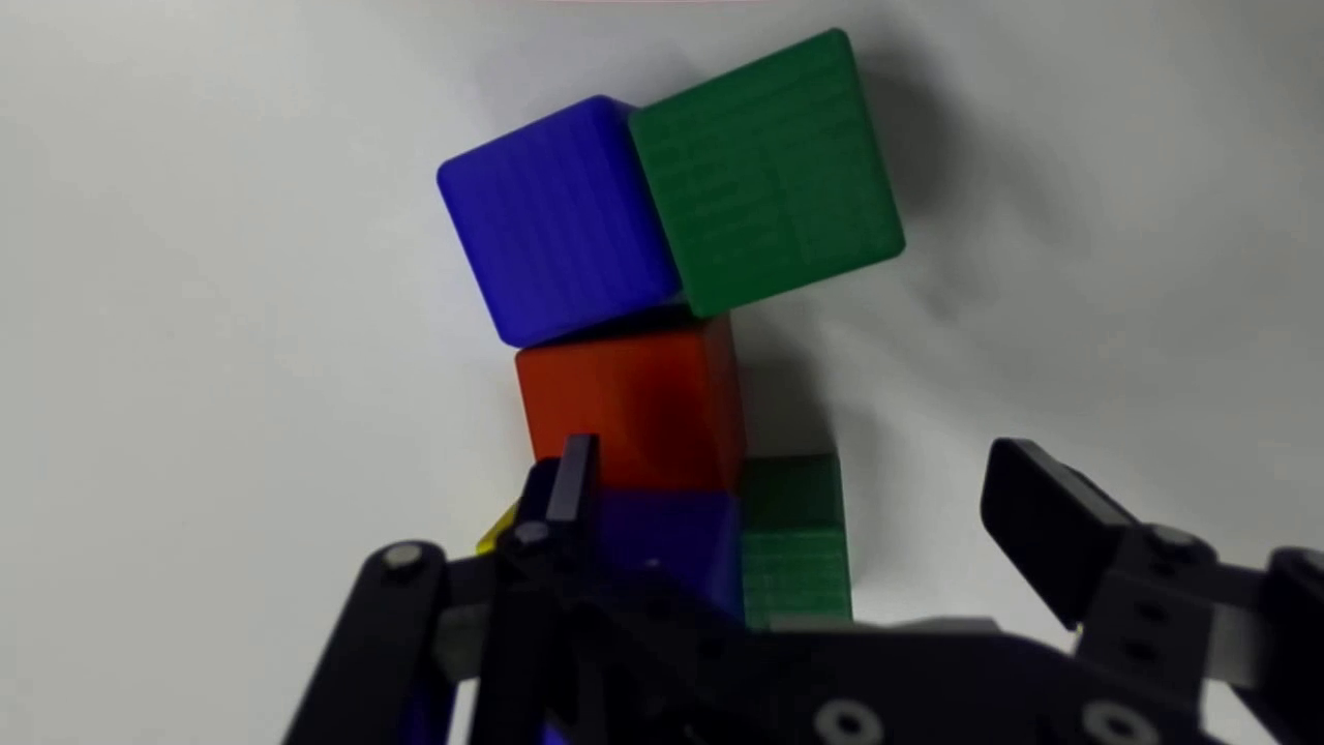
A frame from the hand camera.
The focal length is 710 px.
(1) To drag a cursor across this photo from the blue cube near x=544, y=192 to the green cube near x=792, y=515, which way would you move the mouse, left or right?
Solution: right
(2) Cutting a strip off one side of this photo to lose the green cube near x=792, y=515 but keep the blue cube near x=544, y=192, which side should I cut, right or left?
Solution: right
